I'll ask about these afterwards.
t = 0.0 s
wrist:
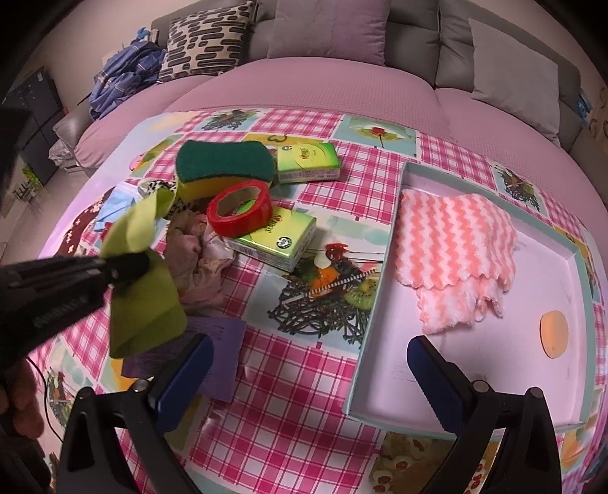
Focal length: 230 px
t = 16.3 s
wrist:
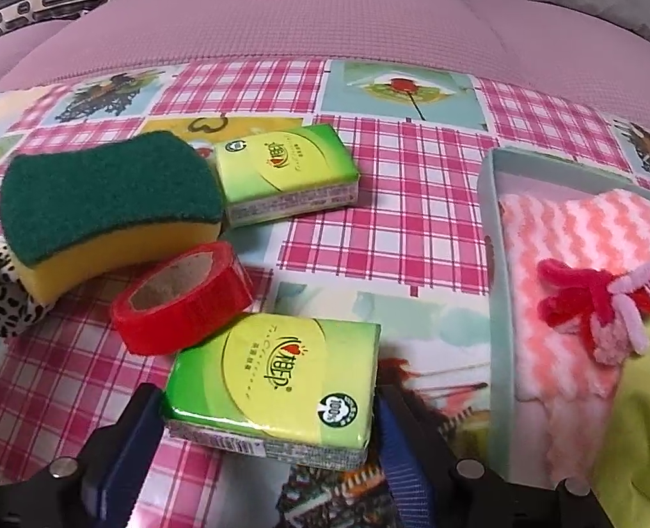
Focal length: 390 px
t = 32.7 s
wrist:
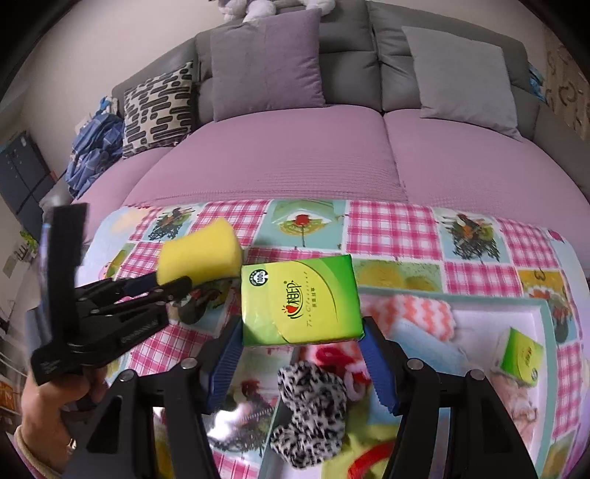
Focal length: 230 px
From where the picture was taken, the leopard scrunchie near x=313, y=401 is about 138 mm away.
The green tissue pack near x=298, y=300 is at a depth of 115 mm.
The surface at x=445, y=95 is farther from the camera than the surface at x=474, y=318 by 258 mm.
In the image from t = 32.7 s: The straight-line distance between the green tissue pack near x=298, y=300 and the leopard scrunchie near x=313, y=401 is 83 mm.
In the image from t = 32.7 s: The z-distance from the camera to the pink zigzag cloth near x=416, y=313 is 176 mm.
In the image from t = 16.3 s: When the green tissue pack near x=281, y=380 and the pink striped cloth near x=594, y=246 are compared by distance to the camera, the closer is the green tissue pack.
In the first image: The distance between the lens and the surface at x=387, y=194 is 226 mm.
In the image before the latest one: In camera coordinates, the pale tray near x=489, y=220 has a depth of 168 mm.
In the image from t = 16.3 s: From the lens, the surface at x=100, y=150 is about 160 mm away.
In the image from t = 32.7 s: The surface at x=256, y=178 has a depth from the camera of 419 mm.
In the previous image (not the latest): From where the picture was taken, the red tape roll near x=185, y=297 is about 116 mm away.
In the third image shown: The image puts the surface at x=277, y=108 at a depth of 626 mm.
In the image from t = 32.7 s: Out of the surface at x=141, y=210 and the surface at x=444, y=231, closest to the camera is the surface at x=444, y=231.
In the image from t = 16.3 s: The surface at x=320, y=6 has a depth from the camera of 426 mm.
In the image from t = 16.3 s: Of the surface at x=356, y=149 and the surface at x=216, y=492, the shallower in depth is the surface at x=216, y=492.
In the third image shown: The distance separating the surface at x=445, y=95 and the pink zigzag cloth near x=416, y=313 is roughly 699 mm.
